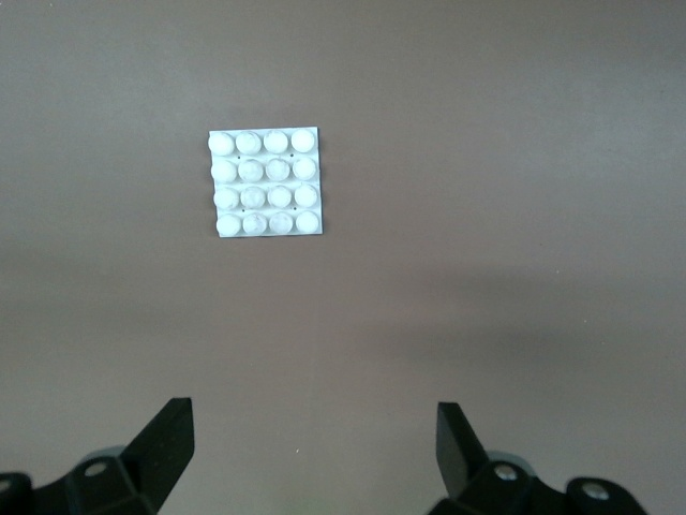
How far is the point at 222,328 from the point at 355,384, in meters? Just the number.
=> 0.192
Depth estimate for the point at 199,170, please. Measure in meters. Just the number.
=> 0.502
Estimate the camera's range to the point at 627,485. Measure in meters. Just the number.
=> 0.585
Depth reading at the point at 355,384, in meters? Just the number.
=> 0.558
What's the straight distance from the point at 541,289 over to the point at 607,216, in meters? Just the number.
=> 0.118
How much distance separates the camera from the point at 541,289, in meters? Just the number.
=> 0.528
